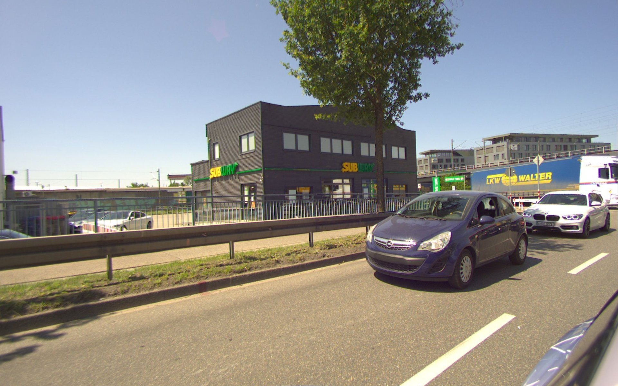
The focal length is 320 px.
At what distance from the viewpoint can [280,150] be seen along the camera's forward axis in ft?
65.4

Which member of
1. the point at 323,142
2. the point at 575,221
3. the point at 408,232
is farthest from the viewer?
the point at 323,142

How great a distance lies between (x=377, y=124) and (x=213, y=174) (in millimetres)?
16857

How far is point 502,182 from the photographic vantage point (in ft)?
111

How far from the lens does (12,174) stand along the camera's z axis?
16.6m

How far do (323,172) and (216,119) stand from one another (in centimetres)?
857

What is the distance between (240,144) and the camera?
21.0 metres

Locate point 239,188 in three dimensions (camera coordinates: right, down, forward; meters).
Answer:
(-4.31, -0.01, 21.15)

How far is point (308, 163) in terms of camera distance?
70.6 ft

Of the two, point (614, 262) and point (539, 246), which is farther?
point (539, 246)

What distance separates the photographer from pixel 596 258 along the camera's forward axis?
682 centimetres

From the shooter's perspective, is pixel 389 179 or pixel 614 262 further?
pixel 389 179

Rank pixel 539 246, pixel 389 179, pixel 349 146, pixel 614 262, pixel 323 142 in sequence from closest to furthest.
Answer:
pixel 614 262, pixel 539 246, pixel 323 142, pixel 349 146, pixel 389 179

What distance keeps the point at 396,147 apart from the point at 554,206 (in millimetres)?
18781

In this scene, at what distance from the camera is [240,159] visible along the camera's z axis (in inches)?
827

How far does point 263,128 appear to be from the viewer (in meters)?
19.2

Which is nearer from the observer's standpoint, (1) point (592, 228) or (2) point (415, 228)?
(2) point (415, 228)

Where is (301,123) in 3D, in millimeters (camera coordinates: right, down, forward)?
(-238, -4195, 21121)

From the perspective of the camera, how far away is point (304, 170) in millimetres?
21246

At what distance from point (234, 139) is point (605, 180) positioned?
26.8 m

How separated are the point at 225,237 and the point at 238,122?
16.5m

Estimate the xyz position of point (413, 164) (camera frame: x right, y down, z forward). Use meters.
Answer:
(10.38, -2.26, 30.43)

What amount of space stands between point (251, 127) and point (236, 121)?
1.95 meters
